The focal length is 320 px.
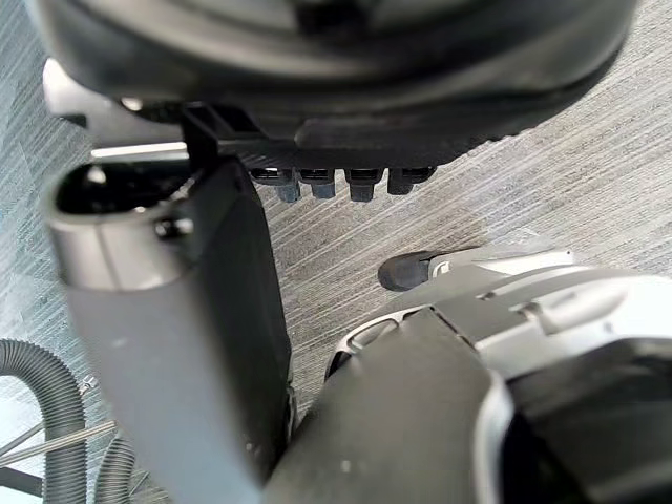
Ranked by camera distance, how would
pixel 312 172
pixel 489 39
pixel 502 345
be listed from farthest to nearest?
pixel 312 172
pixel 502 345
pixel 489 39

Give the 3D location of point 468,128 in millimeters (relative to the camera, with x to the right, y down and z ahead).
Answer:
(24, -24, 60)

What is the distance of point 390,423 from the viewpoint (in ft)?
0.20

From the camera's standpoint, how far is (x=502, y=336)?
3.24 inches

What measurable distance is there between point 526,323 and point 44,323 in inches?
51.52

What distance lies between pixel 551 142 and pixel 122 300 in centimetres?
62.3

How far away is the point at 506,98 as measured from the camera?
54mm

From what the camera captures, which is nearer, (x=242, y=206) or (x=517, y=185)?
(x=242, y=206)

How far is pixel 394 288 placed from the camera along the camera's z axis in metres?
0.60

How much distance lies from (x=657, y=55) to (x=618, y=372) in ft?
2.15

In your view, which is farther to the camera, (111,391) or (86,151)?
(86,151)

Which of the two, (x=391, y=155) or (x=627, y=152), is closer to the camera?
(x=391, y=155)

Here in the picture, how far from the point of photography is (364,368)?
0.08m

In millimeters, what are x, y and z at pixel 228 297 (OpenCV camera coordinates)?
(-19, 7, 53)

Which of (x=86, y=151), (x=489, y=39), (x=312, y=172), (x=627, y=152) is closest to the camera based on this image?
(x=489, y=39)

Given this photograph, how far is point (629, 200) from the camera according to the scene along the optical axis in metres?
0.48

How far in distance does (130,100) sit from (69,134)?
1.16 m

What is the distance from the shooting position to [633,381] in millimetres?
65

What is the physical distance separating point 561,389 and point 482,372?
0.053ft

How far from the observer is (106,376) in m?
0.05

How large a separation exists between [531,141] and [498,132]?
55.9 cm

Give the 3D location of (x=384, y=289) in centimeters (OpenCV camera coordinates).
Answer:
(8.3, 6.2, 60.9)

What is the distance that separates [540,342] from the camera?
0.260ft
